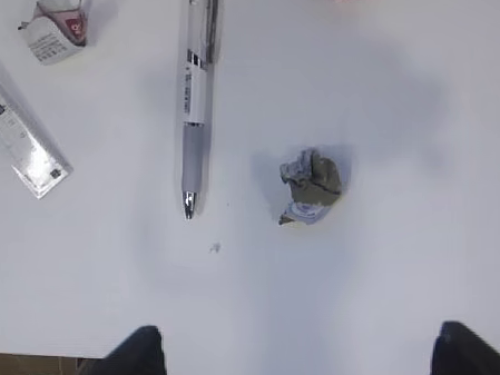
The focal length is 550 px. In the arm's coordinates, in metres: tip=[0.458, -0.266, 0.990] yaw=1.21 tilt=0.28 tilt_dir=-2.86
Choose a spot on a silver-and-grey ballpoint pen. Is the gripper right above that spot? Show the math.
Silver-and-grey ballpoint pen: at (194, 151)
Spot straight below the gripper: (348, 200)
Gap right in the image ≈ -0.088 m
Gap up in the image ≈ 0.028 m
Image right, in the arm's axes = (cos(yaw), sin(yaw)) = (cos(1.21), sin(1.21)) = (0.353, 0.936)
Image up, in the arm's axes = (-sin(yaw), cos(yaw)) = (-0.936, 0.353)
Move = gap right × image right + gap up × image up = -0.088 × (0.353, 0.936) + 0.028 × (-0.936, 0.353) = (-0.057, -0.072) m
Target = tip + move = (0.458, -0.266) + (-0.057, -0.072) = (0.401, -0.338) m
Length of the move = √((-0.057)² + (-0.072)²) = 0.092 m
Lined up (within 0.02 m)? 0.092 ≥ 0.02, so no
